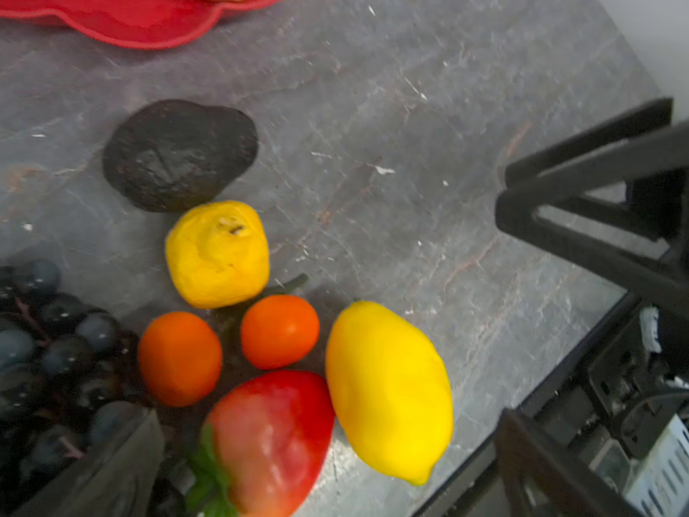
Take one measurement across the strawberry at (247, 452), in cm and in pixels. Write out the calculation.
Real size ≈ 5.9 cm
Edges: (198, 450), (324, 456)
Size in the image = √((324 − 198)² + (456 − 450)²) = 126 px
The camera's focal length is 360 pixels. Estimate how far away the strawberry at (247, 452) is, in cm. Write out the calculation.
Distance = focal length × real size ÷ size in the image = 360 × 5.9 ÷ 126 = 16.9 cm
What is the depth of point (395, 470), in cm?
17.0
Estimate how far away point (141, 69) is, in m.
0.243
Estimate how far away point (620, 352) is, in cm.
28.3
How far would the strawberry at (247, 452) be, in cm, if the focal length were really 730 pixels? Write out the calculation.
Distance = focal length × real size ÷ size in the image = 730 × 5.9 ÷ 126 = 34.2 cm
